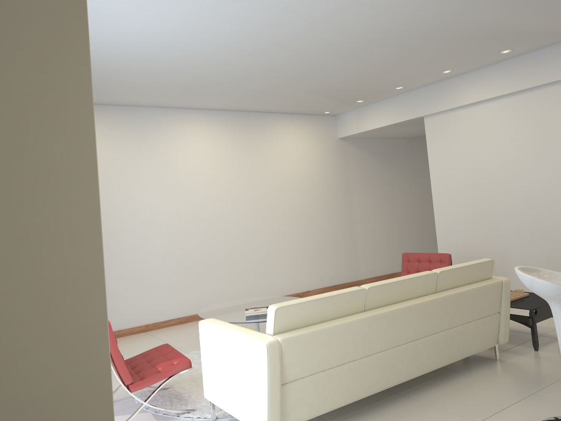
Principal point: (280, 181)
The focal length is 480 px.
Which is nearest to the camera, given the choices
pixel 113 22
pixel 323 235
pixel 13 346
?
pixel 13 346

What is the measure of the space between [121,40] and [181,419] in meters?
3.28

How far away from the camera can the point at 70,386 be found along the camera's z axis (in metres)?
0.89

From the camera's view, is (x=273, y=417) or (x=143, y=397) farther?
(x=143, y=397)

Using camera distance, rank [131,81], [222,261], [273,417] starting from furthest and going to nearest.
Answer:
[222,261]
[131,81]
[273,417]

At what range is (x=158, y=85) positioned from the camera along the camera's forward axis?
606 cm

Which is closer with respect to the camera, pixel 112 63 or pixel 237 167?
pixel 112 63

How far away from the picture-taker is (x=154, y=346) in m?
5.90

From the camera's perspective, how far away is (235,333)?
3.20 metres

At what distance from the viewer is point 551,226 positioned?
5.99 metres

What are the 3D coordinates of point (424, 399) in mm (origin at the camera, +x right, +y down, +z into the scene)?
(1088, 1639, 3656)

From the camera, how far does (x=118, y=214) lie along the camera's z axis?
6.69 meters

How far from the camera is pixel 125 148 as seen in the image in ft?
22.4

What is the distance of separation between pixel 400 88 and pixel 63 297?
700 centimetres

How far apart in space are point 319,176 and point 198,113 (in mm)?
2500

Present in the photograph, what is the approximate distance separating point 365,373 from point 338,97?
5017 mm

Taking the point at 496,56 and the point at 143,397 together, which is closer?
the point at 143,397

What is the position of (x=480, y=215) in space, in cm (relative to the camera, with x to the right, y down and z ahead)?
(280, 47, 679)

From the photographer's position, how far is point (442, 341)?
385 cm

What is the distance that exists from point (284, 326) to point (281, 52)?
10.3 ft

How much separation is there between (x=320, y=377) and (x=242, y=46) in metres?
3.24

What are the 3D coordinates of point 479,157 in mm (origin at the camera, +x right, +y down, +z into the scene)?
(2777, -346, 6764)

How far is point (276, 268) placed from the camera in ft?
26.4
